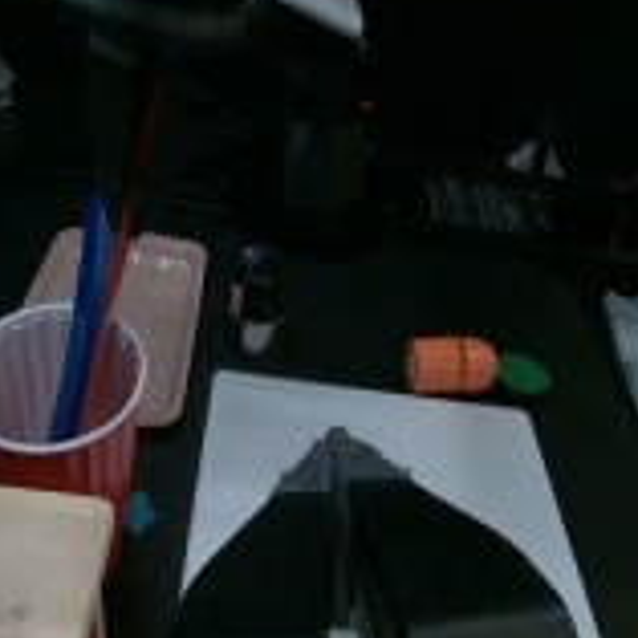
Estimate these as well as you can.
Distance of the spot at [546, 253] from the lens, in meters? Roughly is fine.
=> 0.65
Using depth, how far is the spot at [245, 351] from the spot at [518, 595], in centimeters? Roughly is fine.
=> 43
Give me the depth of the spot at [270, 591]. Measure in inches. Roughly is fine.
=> 3
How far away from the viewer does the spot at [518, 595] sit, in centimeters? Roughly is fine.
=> 8
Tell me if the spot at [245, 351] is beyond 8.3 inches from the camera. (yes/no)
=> yes
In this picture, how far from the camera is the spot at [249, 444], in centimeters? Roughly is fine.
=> 43
